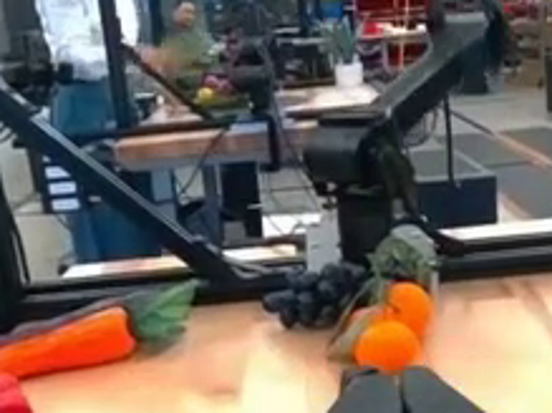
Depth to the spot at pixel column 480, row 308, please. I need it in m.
0.70
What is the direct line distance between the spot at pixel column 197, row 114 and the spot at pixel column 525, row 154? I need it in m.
2.97
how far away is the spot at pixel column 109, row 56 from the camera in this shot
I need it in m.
2.09
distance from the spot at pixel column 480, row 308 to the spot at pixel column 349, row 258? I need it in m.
0.14
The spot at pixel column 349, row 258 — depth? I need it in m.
0.77
